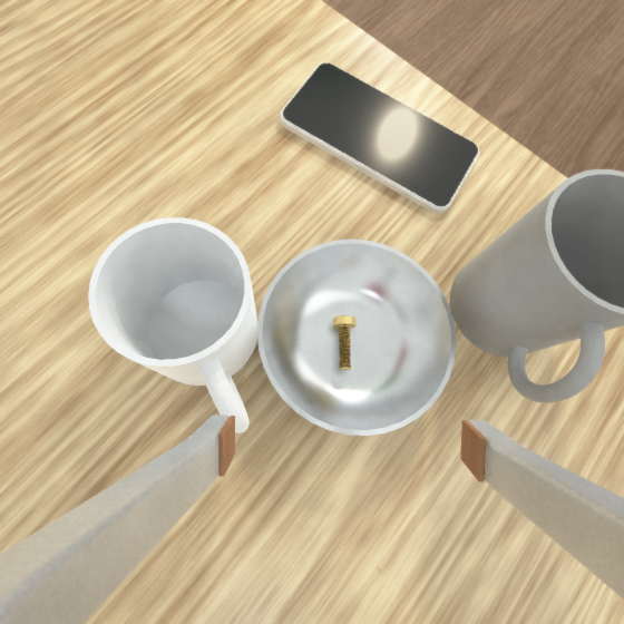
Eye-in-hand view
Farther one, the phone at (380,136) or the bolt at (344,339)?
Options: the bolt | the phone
the phone
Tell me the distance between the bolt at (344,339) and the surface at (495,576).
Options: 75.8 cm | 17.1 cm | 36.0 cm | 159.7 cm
17.1 cm
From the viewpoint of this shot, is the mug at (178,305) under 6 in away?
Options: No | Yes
No
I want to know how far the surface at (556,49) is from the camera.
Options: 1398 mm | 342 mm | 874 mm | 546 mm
1398 mm
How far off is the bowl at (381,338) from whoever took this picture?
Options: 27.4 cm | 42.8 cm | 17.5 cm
27.4 cm
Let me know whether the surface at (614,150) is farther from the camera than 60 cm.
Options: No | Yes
Yes
